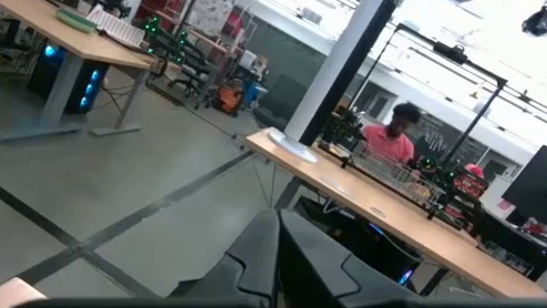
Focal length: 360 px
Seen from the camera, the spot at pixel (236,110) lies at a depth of 4.8 metres.
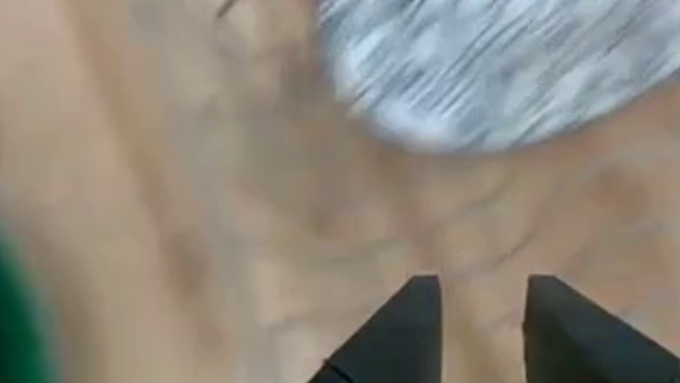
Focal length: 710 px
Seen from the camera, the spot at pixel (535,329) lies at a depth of 0.1 metres.
